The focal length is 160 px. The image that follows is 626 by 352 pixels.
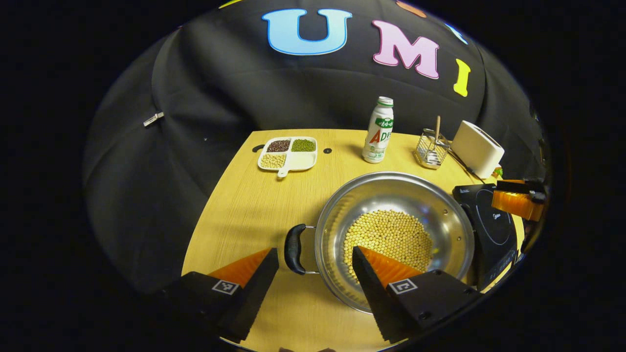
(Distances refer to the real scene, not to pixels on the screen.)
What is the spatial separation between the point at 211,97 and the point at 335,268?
0.72 meters

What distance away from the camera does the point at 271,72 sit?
0.43 m

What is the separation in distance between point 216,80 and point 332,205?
0.63 metres

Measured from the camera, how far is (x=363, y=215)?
0.29 metres

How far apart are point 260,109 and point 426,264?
724 mm

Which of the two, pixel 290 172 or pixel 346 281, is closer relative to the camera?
pixel 346 281

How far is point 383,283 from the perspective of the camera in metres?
0.07

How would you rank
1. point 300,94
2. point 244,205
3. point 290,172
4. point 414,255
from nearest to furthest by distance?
point 414,255
point 244,205
point 290,172
point 300,94

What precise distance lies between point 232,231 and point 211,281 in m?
0.23

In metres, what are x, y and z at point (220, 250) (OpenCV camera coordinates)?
(-0.175, 0.155, 0.231)

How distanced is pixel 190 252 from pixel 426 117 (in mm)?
1040

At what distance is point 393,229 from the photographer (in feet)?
0.86

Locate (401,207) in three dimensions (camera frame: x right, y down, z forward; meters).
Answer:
(0.186, 0.067, 0.287)

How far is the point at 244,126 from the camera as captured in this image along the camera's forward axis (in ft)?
1.87

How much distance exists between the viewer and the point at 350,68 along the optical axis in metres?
0.45

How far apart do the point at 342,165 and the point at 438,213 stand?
279 millimetres

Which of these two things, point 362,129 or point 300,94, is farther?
point 362,129

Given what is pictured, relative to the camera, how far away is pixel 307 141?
1.549 feet

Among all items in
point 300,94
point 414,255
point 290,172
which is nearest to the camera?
point 414,255

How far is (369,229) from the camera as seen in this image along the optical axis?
268 millimetres

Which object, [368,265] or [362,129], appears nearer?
[368,265]

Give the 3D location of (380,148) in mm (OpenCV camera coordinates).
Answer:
(176, -90, 375)

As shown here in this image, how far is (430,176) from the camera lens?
36.3 centimetres
